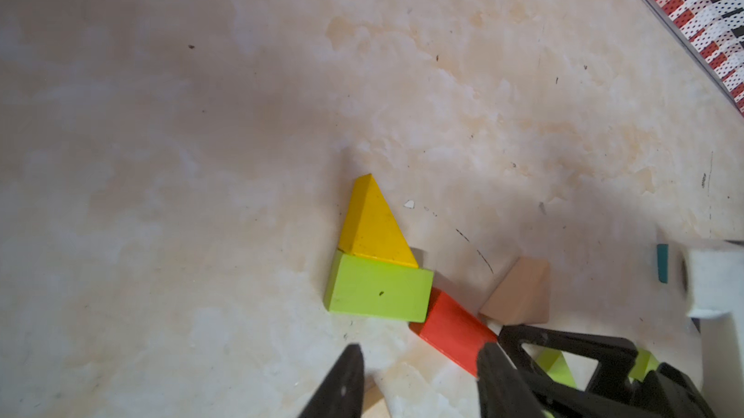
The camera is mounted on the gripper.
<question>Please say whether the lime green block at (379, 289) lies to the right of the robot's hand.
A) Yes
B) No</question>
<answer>B</answer>
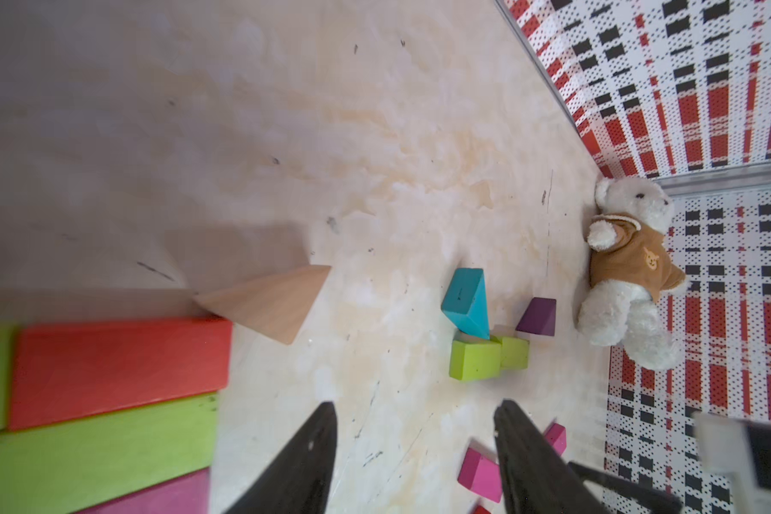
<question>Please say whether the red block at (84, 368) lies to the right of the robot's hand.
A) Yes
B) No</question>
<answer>B</answer>
